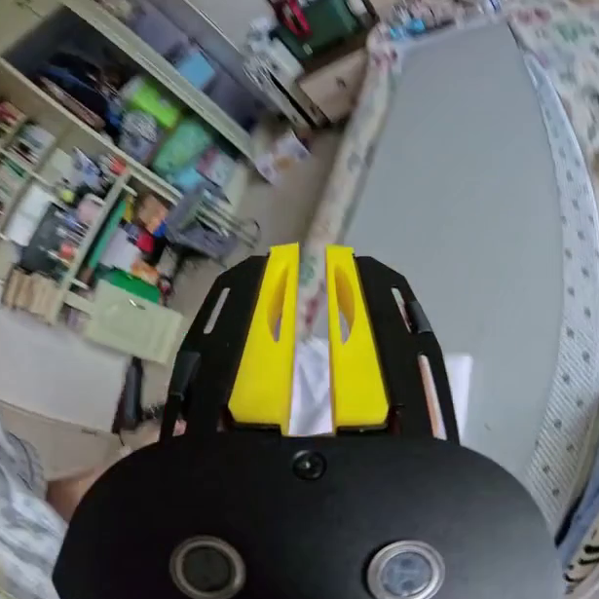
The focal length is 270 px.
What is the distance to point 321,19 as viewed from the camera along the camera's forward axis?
1.17 metres

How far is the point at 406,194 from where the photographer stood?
615 mm

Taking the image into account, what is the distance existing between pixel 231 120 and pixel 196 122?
0.37 metres

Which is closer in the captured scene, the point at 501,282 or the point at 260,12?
the point at 501,282

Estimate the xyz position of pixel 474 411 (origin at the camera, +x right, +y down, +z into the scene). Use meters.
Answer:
(0.267, 0.185, 0.363)

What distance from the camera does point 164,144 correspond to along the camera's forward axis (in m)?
1.88

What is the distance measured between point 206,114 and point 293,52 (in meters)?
0.86

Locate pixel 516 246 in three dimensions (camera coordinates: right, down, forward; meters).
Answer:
(0.398, -0.082, 0.402)

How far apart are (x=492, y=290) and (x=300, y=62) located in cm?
207.7

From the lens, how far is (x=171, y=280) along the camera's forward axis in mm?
2621

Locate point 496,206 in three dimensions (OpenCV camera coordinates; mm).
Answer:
(402, -176, 450)

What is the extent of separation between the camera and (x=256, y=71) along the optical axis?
151.7 centimetres

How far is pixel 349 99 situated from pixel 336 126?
13.83 inches

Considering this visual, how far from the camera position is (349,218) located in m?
0.72

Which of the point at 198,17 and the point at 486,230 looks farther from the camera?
the point at 198,17

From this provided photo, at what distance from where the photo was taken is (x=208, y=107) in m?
1.91

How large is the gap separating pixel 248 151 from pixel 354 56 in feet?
4.21

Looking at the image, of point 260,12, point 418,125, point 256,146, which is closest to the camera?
point 418,125

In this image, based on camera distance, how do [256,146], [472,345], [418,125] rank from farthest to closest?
1. [256,146]
2. [418,125]
3. [472,345]

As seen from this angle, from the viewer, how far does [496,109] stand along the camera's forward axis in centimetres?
50.1

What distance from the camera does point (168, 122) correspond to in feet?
6.01

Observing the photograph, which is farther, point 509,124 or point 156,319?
point 156,319

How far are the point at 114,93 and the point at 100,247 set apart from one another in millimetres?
1338
